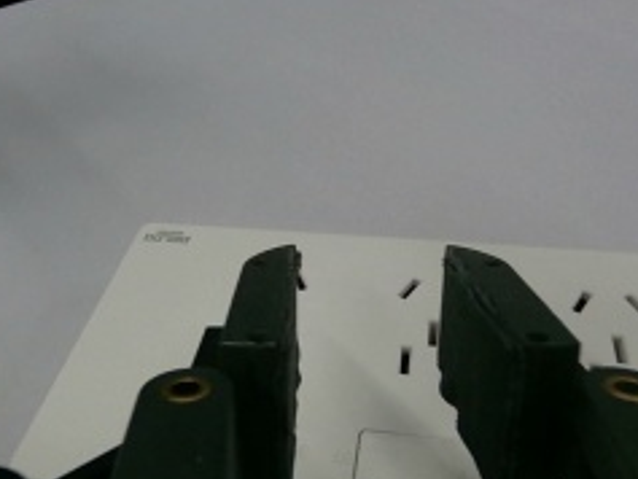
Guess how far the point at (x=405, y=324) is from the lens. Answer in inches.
5.8 inches.
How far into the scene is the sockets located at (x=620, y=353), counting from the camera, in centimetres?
About 13.7 centimetres.
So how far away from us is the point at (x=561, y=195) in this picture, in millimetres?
Roughly 215 millimetres from the viewpoint.
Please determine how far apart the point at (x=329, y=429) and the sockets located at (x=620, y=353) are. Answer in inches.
Roughly 2.8 inches in a straight line.
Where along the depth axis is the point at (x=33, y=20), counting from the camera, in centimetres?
I'd estimate 37.6 centimetres.
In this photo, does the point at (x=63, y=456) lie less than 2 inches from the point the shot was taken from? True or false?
false
